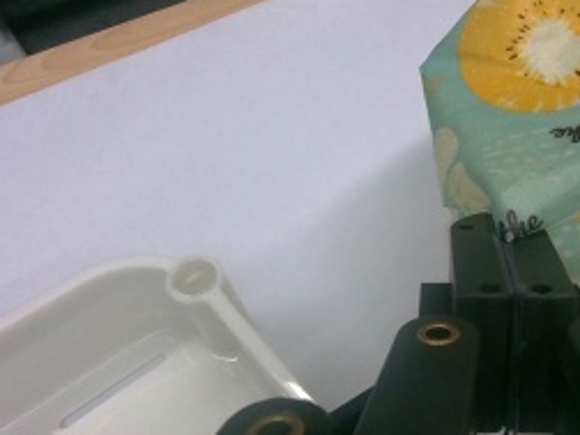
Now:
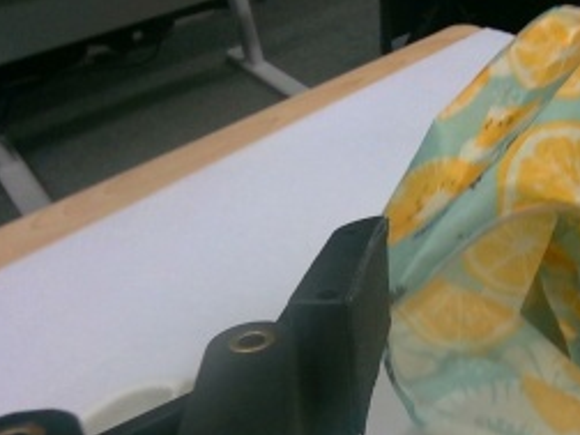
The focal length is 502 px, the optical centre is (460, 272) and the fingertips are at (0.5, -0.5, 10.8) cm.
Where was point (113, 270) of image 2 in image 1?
[100, 133]
